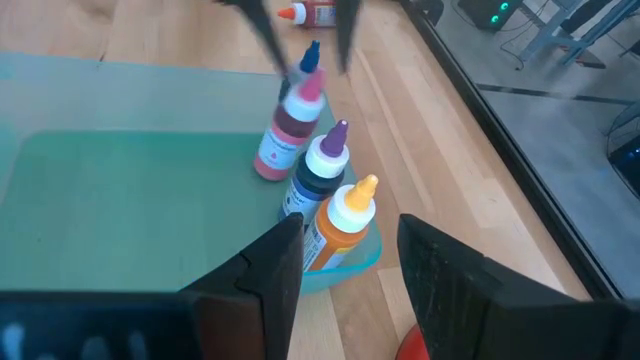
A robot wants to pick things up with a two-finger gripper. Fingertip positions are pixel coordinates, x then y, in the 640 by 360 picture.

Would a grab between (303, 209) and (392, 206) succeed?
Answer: Yes

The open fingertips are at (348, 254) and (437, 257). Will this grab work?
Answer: No

